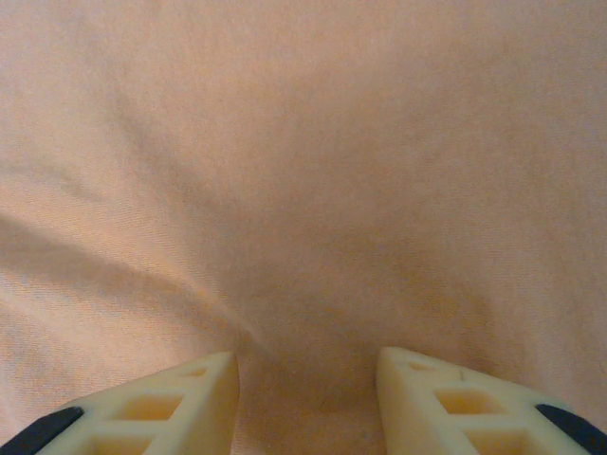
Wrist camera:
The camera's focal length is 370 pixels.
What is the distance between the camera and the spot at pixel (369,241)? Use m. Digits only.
0.097
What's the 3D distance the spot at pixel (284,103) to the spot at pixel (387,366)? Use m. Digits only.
0.074
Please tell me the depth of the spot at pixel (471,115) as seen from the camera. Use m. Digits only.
0.093
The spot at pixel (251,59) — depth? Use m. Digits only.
0.107
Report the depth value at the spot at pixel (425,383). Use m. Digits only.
0.071
